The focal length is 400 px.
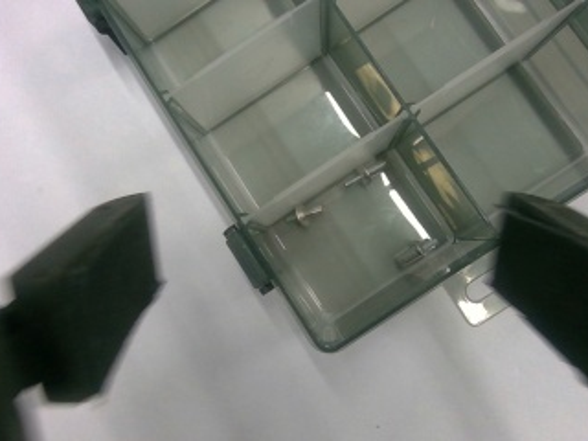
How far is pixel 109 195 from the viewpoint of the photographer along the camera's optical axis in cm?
17.4

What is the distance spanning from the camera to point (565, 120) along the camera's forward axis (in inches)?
6.26

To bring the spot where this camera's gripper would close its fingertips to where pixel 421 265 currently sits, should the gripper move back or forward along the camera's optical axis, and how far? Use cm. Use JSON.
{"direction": "forward", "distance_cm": 4.7}

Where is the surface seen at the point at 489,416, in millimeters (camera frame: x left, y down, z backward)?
(-77, 77, -157)

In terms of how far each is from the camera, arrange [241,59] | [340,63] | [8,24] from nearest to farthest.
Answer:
1. [241,59]
2. [340,63]
3. [8,24]

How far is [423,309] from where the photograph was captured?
0.529 feet

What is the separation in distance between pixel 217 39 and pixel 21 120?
97 millimetres

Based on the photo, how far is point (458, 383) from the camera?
0.158 m

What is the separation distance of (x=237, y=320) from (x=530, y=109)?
14.7 centimetres

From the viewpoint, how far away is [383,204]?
0.536 ft

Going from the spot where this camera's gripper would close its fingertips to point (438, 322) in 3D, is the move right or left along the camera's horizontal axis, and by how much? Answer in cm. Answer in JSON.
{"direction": "right", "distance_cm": 4.9}

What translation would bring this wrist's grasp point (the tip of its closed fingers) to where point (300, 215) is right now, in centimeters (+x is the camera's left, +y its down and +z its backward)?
(0.7, -0.8, -5.0)

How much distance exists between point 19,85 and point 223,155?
0.101 meters

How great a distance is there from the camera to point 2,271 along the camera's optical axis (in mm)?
178

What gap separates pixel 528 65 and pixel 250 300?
149 mm

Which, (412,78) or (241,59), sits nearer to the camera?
(241,59)

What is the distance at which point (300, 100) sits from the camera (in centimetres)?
16.8

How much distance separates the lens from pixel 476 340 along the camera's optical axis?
6.25 inches

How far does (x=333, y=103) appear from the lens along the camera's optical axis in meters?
0.167

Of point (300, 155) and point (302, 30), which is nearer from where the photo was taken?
point (302, 30)

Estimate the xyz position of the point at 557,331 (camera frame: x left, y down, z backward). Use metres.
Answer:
(-0.052, 0.022, -0.078)

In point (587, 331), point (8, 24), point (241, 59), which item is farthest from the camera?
point (8, 24)

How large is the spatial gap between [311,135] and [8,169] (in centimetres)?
13.8

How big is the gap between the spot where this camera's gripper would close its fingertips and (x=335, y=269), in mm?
54

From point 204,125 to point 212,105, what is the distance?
1.4cm

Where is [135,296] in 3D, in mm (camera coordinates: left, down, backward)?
(31, 15, -77)

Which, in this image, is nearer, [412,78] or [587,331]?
[587,331]
